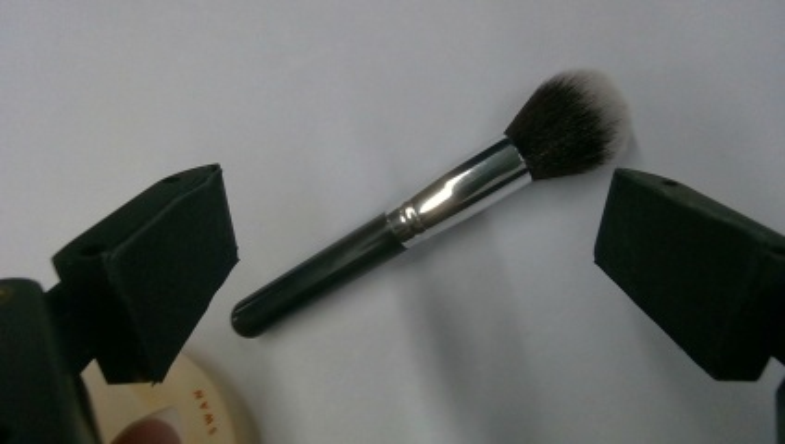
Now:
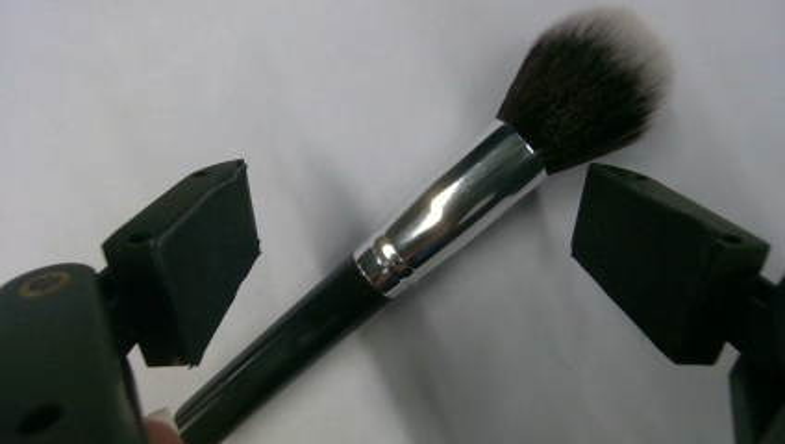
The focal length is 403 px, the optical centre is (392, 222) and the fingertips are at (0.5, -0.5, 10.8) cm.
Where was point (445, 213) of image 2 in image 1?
[456, 191]
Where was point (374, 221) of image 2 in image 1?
[403, 192]
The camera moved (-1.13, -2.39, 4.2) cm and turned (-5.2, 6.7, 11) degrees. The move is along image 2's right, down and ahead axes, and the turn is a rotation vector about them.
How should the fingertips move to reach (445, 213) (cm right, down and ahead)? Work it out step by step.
Match in image 1: (456, 191)
Lens distortion: small
Without the rotation = (456, 191) rotated by (5.2, -6.7, -11) degrees = (399, 147)
Disparity in y = 147 − 213 = -66 px
Pixels from centre = 147 − 222 = -75 px
Depth = (focal length × move down − pixels from centre × move ahead) ÷ disparity = (403 × (-2.39) − (-75) × 4.2) ÷ (-66) = (-963.17 − (-315)) ÷ (-66) = -648.17 ÷ (-66) = 9.8 cm
Right of the camera = (x − centre x) × depth ÷ focal length = (445 − 392) × 9.8 ÷ 403 = 1.3 cm
Down from the camera = (y − centre y) × depth ÷ focal length = (213 − 222) × 9.8 ÷ 403 = -0.2 cm
From the fingertips = (right, down, depth) − fingertips = (1.3, -0.2, 9.8) − (0.5, -0.5, 10.8) = (0.8, 0.3, -1.0) cm
Would closing now pinch that exact spot? yes
